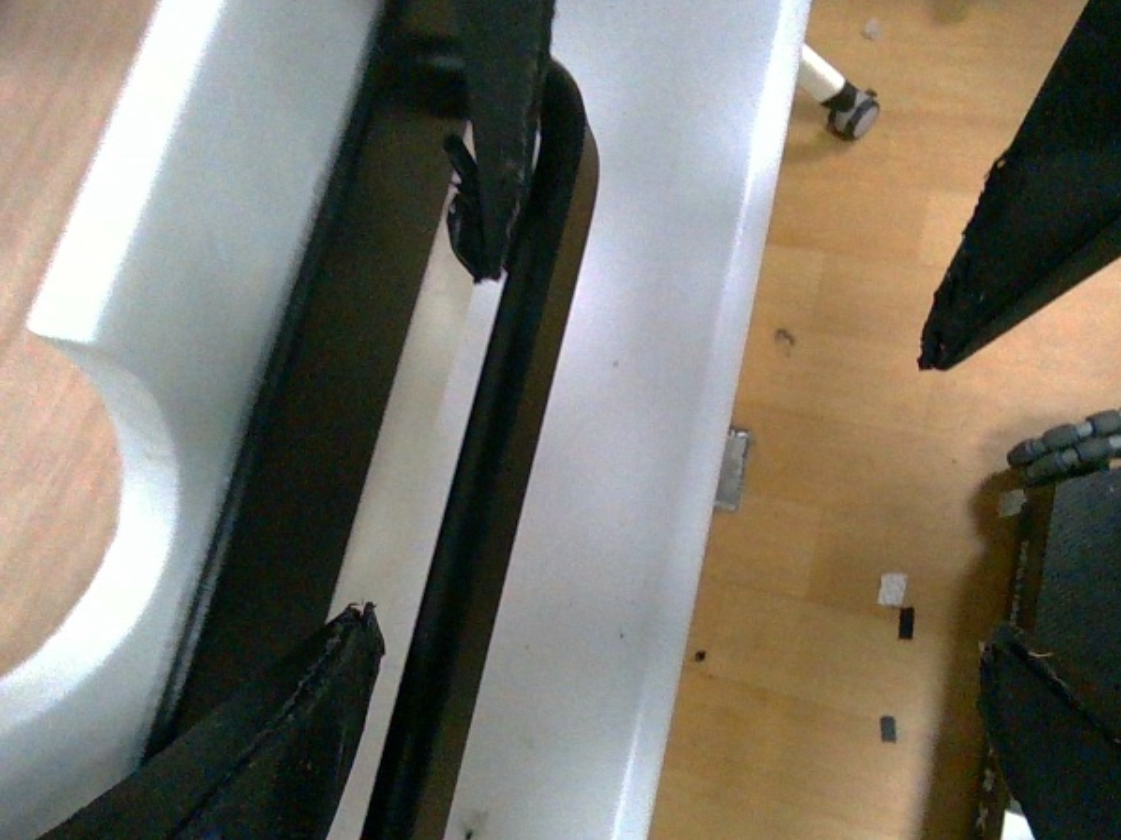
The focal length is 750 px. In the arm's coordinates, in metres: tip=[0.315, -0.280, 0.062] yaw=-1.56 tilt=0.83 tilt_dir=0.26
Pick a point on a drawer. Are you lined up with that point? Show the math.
Drawer: at (130, 355)
Going straight down, the gripper lands at: (779, 666)
Gap right in the picture ≈ -0.046 m
Gap up in the picture ≈ 0.022 m
Picture right, in the arm's axes = (cos(yaw), sin(yaw)) = (cos(-1.56), sin(-1.56)) = (0.011, -1.000)
Picture up, in the arm's axes = (-sin(yaw), cos(yaw)) = (1.000, 0.011)
Move = gap right × picture right + gap up × picture up = -0.046 × (0.011, -1.000) + 0.022 × (1.000, 0.011) = (0.021, 0.046) m
New position = tip + move = (0.315, -0.280) + (0.021, 0.046) = (0.336, -0.234) m
Length of the move = √(0.021² + 0.046²) = 0.051 m
Lined up (within 0.02 m)? 0.051 ≥ 0.02, so no
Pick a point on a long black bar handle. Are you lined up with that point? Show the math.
Long black bar handle: at (490, 486)
Going straight down, the gripper lands at: (779, 666)
Gap right in the picture ≈ -0.021 m
Gap up in the picture ≈ 0.016 m
Picture right, in the arm's axes = (cos(yaw), sin(yaw)) = (cos(-1.56), sin(-1.56)) = (0.011, -1.000)
Picture up, in the arm's axes = (-sin(yaw), cos(yaw)) = (1.000, 0.011)
Move = gap right × picture right + gap up × picture up = -0.021 × (0.011, -1.000) + 0.016 × (1.000, 0.011) = (0.016, 0.021) m
New position = tip + move = (0.315, -0.280) + (0.016, 0.021) = (0.331, -0.259) m
Length of the move = √(0.016² + 0.021²) = 0.026 m
Lined up (within 0.02 m)? 0.026 ≥ 0.02, so no
